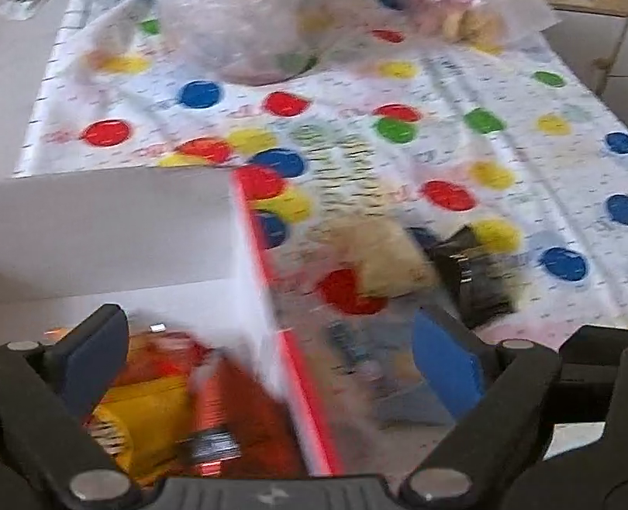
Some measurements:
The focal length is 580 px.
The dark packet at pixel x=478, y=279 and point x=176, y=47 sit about 15.6 inches from each other.
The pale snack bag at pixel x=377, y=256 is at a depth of 15.9 inches.
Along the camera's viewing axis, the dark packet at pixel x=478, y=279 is 16.3 inches out.
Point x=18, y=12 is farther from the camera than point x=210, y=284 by 9.7 inches.
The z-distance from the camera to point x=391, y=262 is 15.9 inches.
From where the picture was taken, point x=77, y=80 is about 21.2 inches away.
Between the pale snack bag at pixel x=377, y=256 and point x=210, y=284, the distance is 4.7 inches.
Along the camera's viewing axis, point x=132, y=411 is 10.8 inches out.
